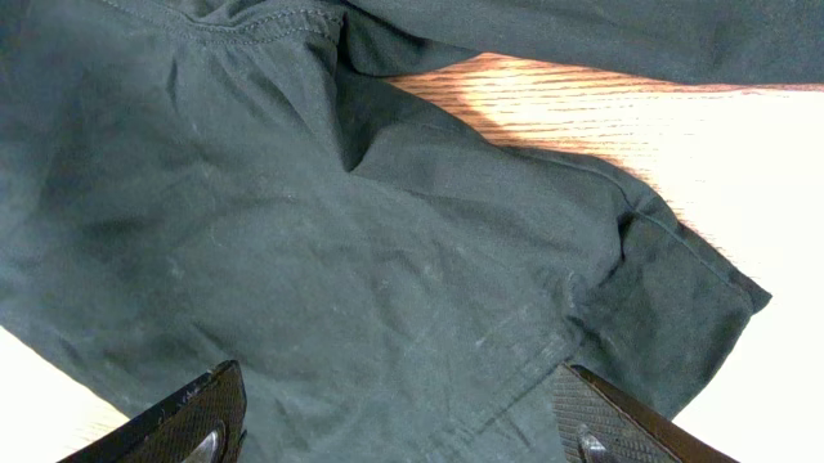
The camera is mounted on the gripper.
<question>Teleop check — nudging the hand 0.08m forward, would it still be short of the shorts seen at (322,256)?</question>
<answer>Yep</answer>
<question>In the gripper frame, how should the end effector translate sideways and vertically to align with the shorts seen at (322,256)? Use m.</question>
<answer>Left by 0.045m and down by 0.031m</answer>
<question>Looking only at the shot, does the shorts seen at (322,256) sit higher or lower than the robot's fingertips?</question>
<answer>Higher</answer>
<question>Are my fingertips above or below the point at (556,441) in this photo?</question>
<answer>Above</answer>
